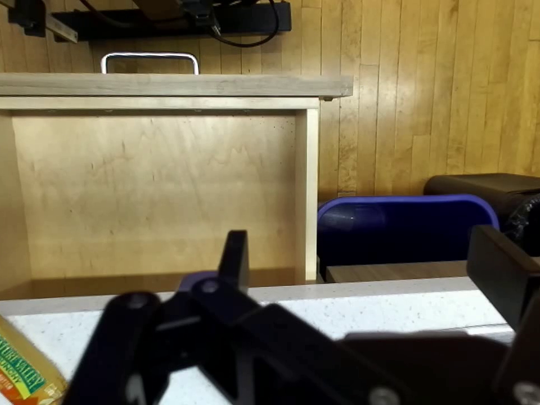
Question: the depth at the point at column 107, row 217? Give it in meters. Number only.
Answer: 0.533

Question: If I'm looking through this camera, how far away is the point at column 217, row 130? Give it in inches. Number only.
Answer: 20.5

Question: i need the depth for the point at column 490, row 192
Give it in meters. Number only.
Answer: 0.933

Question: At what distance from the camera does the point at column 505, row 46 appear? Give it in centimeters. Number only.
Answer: 123.1

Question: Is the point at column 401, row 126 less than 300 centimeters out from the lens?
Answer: yes

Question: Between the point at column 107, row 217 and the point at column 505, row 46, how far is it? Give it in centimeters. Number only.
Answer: 126.2

